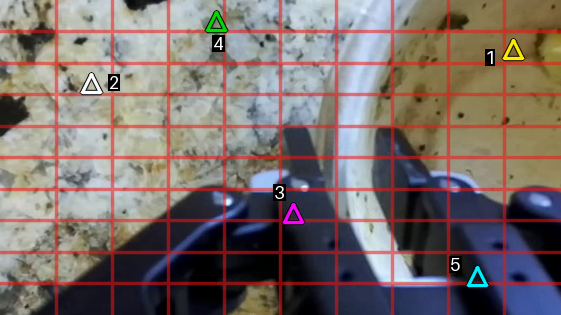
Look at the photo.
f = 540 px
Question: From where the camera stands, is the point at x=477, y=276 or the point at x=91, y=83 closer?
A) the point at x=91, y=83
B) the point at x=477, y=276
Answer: B

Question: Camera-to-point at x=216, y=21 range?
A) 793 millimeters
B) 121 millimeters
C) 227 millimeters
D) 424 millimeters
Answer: C

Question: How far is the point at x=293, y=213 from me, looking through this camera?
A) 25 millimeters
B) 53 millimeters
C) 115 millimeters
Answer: C

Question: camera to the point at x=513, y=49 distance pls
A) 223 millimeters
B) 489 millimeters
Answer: A

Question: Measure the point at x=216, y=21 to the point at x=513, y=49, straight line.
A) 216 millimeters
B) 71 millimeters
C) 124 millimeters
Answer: C

